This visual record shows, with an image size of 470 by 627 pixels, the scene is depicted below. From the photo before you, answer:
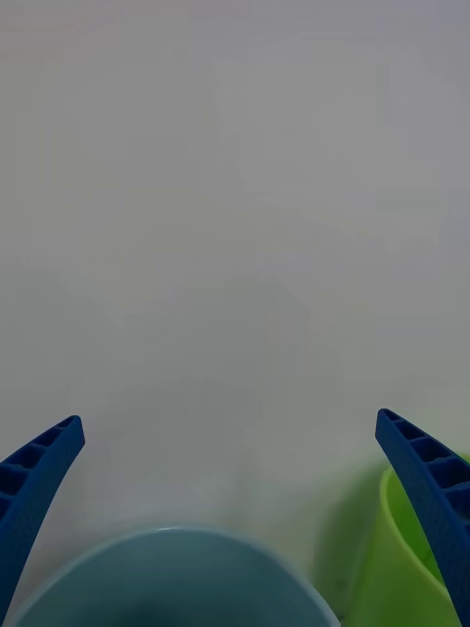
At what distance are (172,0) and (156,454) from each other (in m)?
0.227

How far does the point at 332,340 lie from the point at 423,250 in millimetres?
86

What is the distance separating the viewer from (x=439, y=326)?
0.951ft

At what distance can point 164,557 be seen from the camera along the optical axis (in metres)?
0.226

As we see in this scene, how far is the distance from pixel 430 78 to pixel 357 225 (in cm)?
9.5

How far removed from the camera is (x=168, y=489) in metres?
0.237

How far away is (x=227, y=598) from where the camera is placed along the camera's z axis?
22.8 centimetres

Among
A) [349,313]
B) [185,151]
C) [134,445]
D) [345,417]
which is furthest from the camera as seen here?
[345,417]

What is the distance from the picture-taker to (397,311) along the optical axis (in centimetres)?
26.5

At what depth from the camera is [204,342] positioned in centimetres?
21.1

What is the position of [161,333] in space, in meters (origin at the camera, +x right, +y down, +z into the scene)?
(-0.038, 0.009, 0.200)

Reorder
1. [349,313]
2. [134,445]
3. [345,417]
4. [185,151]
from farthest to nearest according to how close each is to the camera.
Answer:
[345,417], [349,313], [134,445], [185,151]

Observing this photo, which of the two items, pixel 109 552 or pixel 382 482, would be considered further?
pixel 382 482

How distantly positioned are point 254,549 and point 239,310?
0.140 meters

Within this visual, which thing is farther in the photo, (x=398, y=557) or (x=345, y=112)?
(x=398, y=557)

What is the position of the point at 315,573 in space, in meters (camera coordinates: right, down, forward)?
(0.068, 0.214, 0.316)

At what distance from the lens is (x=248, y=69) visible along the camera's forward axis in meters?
0.187

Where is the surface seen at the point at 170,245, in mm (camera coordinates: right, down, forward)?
(-32, -35, 193)

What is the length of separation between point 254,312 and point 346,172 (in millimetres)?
95

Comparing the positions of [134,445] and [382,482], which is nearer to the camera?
[134,445]

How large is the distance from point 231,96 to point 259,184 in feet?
0.144

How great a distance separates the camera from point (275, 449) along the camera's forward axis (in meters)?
0.264

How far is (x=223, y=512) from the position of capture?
0.262m
